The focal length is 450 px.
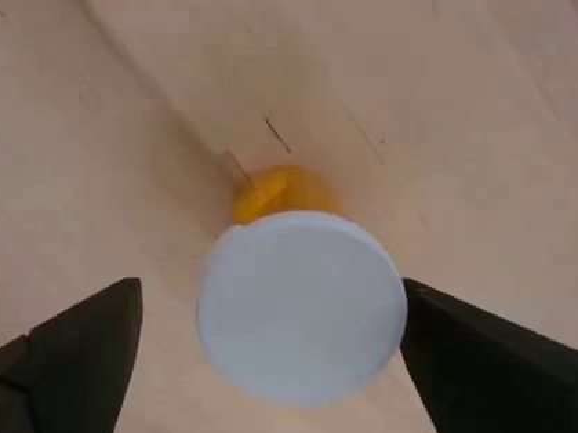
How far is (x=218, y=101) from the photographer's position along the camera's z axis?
145 mm

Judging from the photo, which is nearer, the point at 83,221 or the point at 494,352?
the point at 494,352

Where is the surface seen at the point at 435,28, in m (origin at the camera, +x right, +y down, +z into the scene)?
(0.044, -0.057, 0.142)

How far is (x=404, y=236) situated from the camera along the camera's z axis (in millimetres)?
163

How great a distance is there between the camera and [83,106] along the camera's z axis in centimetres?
14.2

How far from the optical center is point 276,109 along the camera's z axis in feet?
0.481

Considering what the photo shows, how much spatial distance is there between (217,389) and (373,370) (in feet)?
0.344

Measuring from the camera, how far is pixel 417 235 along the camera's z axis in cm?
16.3

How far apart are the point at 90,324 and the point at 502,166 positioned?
0.138 m

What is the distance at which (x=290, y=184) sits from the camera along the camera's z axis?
15.3cm

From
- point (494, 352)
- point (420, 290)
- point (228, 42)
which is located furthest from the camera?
point (228, 42)

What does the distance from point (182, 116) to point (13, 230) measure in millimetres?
78

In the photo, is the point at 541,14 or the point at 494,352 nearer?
the point at 494,352

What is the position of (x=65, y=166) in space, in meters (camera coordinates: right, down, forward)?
(-0.078, -0.018, 0.148)

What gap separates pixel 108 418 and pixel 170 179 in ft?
0.289

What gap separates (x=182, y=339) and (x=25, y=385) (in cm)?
12.1

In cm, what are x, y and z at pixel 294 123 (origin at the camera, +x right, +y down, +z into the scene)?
(0.1, -3.0, 14.8)

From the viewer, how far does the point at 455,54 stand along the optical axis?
0.145m

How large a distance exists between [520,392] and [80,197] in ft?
0.457

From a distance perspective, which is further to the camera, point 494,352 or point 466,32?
point 466,32

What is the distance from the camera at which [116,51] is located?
13.8 cm

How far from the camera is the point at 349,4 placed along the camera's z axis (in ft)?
0.454

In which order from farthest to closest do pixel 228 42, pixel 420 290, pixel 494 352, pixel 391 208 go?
pixel 391 208 → pixel 228 42 → pixel 420 290 → pixel 494 352
